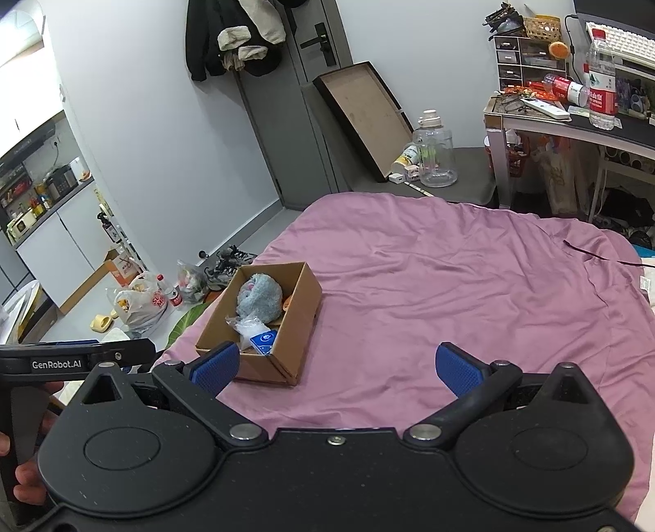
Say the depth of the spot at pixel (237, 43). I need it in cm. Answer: 98.9 centimeters
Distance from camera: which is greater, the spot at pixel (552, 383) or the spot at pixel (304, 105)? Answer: the spot at pixel (304, 105)
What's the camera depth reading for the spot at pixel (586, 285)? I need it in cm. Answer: 38.3 centimeters
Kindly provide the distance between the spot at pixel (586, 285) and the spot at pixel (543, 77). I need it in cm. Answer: 60.4 centimeters
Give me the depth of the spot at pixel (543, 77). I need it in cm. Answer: 56.1 centimeters
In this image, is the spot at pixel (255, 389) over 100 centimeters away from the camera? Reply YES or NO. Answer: NO
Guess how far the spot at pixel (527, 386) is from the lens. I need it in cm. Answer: 7.2 centimeters
